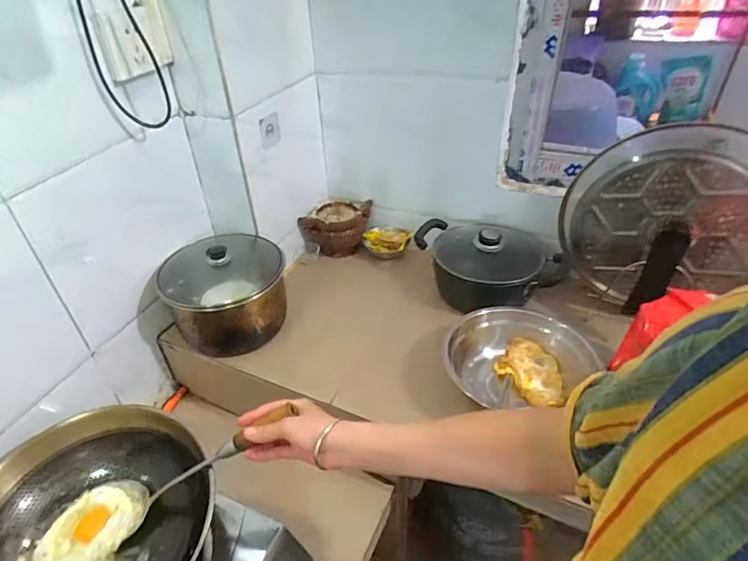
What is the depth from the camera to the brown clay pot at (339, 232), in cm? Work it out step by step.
Opposite edges: (297, 224), (368, 224)
Real size parallel to the image plane ~ 16.6 cm
Apparent size = 368 - 297 = 71 px
Focal length ~ 480 px
Depth = focal length * real size / apparent size = 480 * 16.6 / 71 = 112.2 cm
